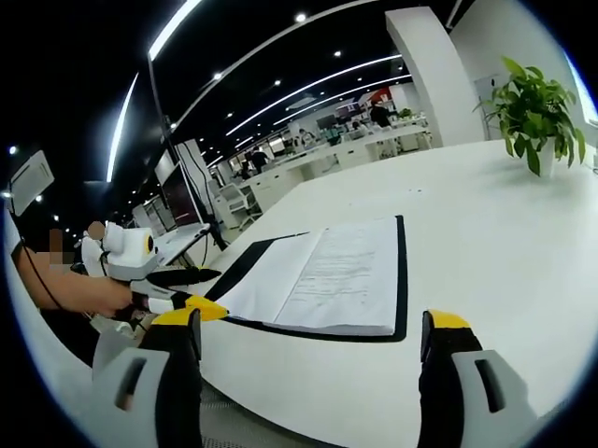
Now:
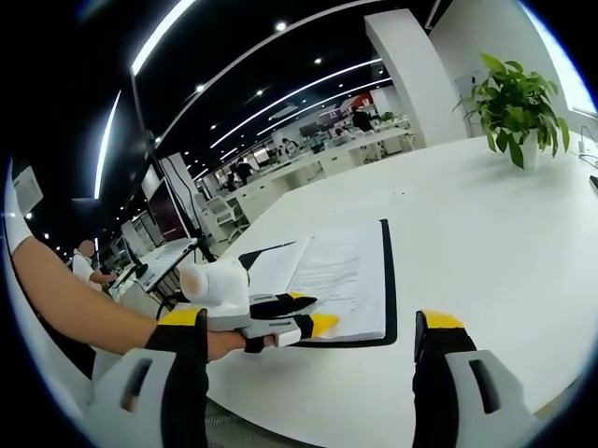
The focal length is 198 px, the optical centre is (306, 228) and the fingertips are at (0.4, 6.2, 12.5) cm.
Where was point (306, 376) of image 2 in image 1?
[314, 369]
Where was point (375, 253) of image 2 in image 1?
[389, 248]
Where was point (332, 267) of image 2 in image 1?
[345, 259]
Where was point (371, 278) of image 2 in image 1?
[384, 273]
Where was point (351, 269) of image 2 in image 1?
[365, 263]
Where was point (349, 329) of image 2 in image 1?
[360, 323]
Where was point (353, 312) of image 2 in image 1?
[364, 306]
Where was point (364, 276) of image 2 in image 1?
[377, 271]
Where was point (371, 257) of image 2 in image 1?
[385, 252]
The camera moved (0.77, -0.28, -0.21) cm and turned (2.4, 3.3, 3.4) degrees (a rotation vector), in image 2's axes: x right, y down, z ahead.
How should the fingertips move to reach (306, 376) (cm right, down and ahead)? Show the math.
In image 1: (314, 369)
Lens distortion: too large to triangulate
Depth by eye ≈ 20.0 cm
Right of the camera ≈ 0.0 cm
Down from the camera ≈ 19.0 cm
Offset = (right, down, depth) - fingertips = (0.0, 19.0, 20.0) - (0.4, 6.2, 12.5) = (-0.4, 12.8, 7.5) cm
Between the fingers? no
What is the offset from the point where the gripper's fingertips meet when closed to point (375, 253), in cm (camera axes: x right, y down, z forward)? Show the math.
In image 1: (389, 248)
Lens distortion: small
Without the rotation = (389, 248) rotated by (-2.4, -3.3, -3.4) degrees = (377, 251)
Shift in x = 377 - 375 = 2 px, too small to triangulate
Depth by eye ≈ 35.4 cm
Right of the camera ≈ 12.9 cm
Down from the camera ≈ 4.8 cm
Offset = (right, down, depth) - fingertips = (12.9, 4.8, 35.4) - (0.4, 6.2, 12.5) = (12.5, -1.4, 22.9) cm
Between the fingers? no
